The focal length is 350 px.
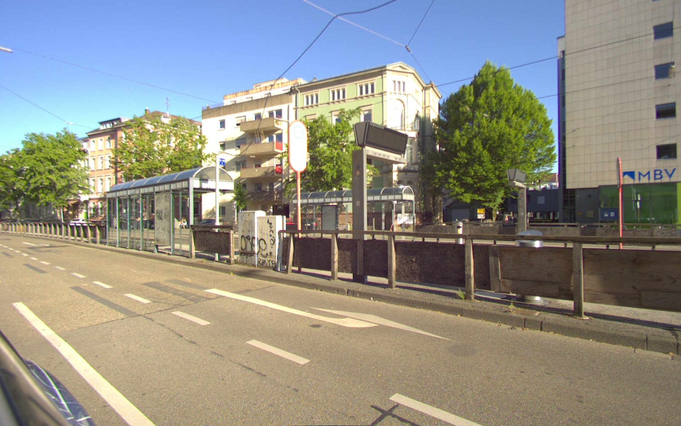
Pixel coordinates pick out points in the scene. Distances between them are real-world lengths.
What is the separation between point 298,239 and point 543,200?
223ft

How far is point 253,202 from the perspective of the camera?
41.6m

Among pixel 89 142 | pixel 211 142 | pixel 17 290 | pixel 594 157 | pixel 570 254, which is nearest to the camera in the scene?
pixel 570 254

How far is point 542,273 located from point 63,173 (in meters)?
66.1

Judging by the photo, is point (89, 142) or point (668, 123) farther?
point (89, 142)

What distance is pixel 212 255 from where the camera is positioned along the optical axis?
1278 cm

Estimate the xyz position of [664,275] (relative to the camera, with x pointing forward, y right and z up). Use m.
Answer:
(4.05, 3.77, -0.70)

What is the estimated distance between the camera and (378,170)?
3592 cm

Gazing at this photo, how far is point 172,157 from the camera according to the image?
46978 millimetres

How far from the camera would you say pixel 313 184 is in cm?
3646

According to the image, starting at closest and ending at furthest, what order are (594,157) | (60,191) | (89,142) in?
(594,157)
(60,191)
(89,142)

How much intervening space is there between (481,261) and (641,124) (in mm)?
35343

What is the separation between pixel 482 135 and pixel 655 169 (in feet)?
41.7

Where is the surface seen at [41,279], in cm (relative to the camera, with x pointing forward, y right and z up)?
(852, -707, -158)

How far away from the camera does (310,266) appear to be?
7875mm

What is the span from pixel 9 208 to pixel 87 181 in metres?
14.9

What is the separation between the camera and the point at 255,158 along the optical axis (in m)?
43.4

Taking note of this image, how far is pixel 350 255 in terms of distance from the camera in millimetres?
7198

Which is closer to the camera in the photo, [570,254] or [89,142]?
[570,254]

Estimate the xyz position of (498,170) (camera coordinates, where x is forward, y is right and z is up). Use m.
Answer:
(32.00, 14.80, 3.60)

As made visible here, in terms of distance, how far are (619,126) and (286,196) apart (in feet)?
107

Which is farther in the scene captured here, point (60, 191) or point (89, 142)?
point (89, 142)

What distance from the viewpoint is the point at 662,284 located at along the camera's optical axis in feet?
13.4
